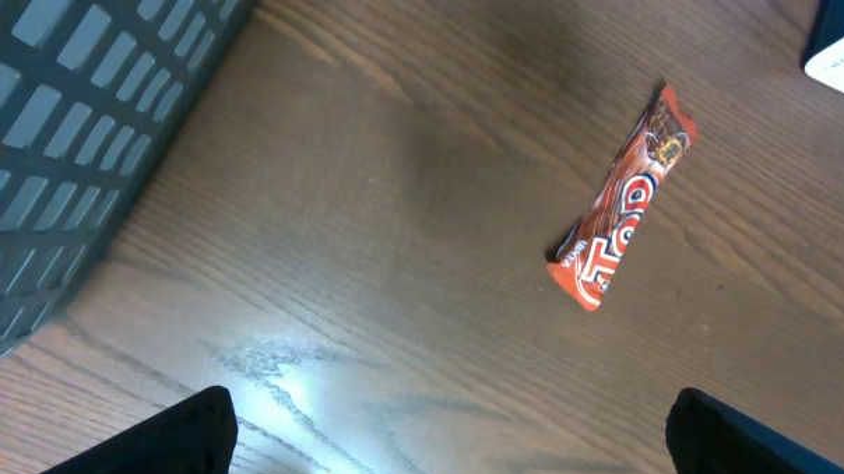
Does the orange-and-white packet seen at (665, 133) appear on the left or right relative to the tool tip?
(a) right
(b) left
a
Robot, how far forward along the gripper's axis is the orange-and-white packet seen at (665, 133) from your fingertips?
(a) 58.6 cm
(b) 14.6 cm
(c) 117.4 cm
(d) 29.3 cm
d
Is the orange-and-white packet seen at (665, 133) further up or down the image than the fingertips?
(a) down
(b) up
b
